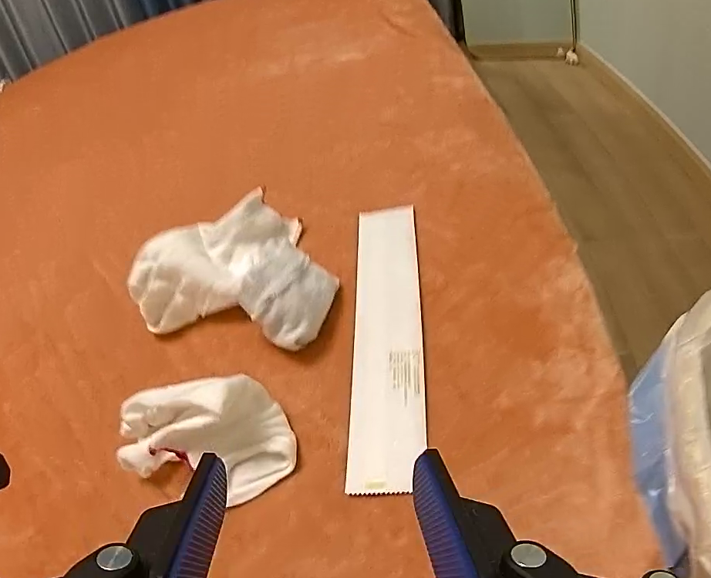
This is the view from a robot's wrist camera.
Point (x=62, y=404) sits 0.303 metres from the camera.
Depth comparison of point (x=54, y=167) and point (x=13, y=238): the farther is point (x=54, y=167).
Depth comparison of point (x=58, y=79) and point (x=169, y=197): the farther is point (x=58, y=79).
